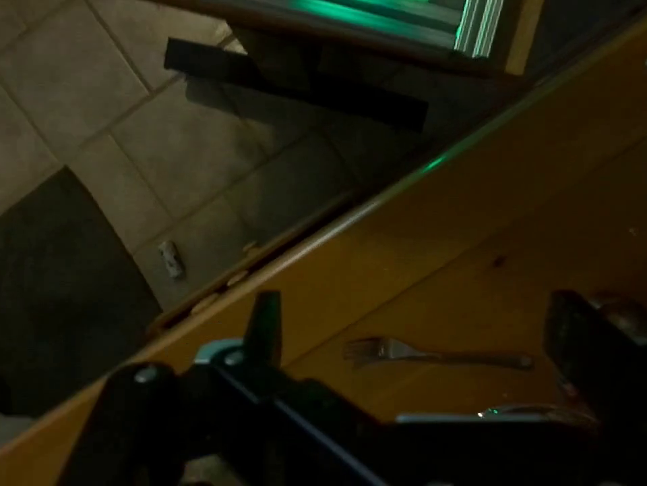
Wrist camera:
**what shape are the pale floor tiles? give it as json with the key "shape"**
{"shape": "square"}

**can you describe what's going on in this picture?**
it's a dim, tilted view from above a wooden surface with a fork lying on it, and dark gripper parts stick up at the bottom. past the edge of the wood there's a tiled floor with a dark mat and a small object on it. some green light is reflecting off things near the top.

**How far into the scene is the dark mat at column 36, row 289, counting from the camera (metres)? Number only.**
1.44

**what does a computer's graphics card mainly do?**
renders images for the display

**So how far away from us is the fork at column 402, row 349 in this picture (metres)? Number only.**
0.46

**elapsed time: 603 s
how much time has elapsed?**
603 seconds

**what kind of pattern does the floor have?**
it has a grid of pale tiles separated by darker grout lines.

